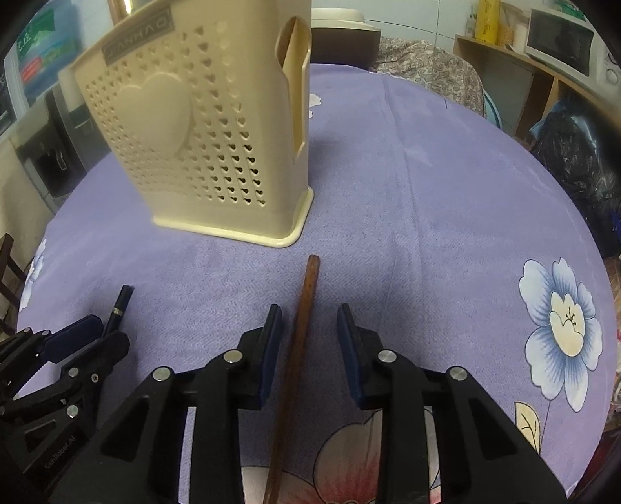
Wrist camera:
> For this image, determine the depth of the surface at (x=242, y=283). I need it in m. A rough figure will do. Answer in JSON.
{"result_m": 0.14}
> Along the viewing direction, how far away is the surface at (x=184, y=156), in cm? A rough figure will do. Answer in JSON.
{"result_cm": 11}
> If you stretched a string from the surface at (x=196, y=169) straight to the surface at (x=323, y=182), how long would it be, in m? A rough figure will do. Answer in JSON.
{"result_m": 0.11}
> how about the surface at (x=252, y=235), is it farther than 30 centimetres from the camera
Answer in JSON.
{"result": false}
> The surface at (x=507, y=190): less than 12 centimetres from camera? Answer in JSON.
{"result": false}
